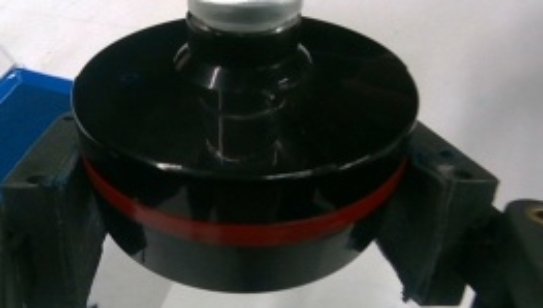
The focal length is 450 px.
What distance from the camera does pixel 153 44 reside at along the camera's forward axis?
9.4 centimetres

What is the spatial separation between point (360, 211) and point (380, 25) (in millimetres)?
206

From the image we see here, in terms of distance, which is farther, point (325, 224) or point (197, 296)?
point (197, 296)

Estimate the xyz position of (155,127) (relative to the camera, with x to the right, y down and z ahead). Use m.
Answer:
(-0.019, -0.005, 0.074)

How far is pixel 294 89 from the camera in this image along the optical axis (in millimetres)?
83

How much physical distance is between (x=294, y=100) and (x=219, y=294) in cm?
10.1

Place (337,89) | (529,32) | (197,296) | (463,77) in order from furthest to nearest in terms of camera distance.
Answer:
(529,32)
(463,77)
(197,296)
(337,89)

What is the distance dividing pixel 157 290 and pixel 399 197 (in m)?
0.103

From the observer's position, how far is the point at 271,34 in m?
0.078

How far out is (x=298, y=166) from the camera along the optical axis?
0.069 m

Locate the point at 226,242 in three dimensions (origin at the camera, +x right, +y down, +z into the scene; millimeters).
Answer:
(-7, 14, 71)

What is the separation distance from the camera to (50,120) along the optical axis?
0.195 metres

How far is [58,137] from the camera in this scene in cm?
8.6

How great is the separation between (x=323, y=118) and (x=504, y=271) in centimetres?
3.7

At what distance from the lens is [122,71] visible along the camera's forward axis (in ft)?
0.284

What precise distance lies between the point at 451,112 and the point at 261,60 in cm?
16.1

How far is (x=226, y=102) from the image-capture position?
78mm

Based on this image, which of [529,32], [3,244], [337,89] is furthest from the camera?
[529,32]

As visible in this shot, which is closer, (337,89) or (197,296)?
(337,89)

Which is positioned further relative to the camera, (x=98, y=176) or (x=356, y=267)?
(x=356, y=267)

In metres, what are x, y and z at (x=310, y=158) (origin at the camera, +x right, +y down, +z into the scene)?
(0.006, 0.001, 0.071)

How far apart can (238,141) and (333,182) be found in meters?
0.016

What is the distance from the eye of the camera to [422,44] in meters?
0.250
